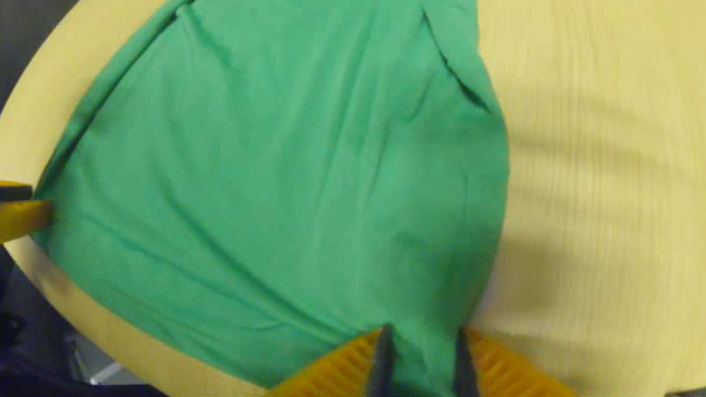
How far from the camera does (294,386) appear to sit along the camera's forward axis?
9.9cm

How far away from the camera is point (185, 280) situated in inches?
6.97

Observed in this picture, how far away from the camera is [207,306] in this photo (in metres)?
0.17

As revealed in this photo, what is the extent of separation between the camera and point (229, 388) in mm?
162

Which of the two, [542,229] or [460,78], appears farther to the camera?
[460,78]

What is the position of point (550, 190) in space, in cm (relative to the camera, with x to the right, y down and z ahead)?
(9.0, -0.3, 14.3)

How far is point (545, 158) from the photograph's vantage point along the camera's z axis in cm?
14.8

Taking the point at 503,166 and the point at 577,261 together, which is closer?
the point at 577,261

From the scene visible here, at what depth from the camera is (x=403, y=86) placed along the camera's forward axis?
0.18 m

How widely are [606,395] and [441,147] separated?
0.16 metres

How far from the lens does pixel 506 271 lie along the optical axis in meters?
0.14

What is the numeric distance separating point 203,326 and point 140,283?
5.5 cm

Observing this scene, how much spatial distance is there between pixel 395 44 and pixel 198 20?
0.18 meters

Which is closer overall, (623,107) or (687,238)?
(687,238)

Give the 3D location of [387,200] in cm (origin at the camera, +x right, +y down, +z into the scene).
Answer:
(1.6, 0.1, 16.1)

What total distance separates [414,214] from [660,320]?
0.445 feet

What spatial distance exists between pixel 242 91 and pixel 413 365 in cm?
19.4

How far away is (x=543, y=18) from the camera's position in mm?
175

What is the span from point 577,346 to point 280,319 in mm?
138

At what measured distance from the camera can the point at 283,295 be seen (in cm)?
16.2

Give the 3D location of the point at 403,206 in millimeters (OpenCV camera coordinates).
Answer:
(23, 4, 157)
